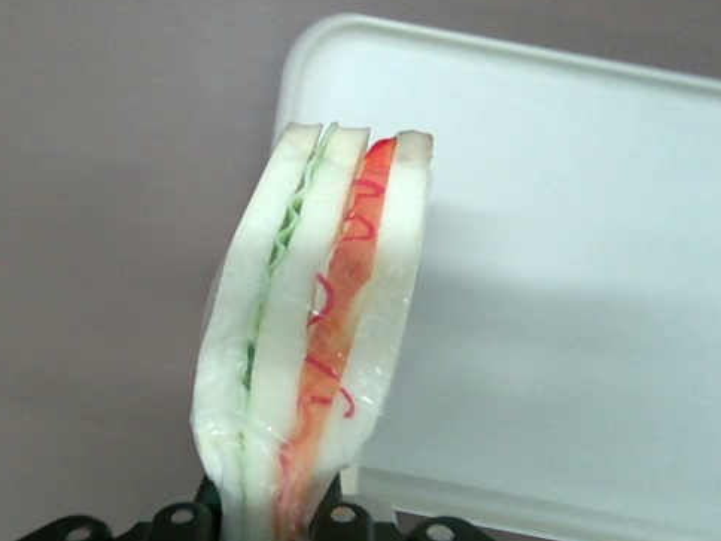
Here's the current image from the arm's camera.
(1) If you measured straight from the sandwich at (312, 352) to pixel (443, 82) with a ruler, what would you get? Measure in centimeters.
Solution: My estimate is 21.4cm.
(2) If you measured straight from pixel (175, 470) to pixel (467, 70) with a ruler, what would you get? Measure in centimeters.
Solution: My estimate is 28.6cm.
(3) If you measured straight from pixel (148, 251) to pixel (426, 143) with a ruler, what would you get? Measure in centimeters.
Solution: My estimate is 20.8cm.
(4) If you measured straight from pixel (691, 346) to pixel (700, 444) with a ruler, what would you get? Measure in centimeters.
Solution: My estimate is 6.1cm.
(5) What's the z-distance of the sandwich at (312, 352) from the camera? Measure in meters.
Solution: I'd estimate 0.135m.
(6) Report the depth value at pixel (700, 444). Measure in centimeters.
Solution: I'd say 34.5cm.
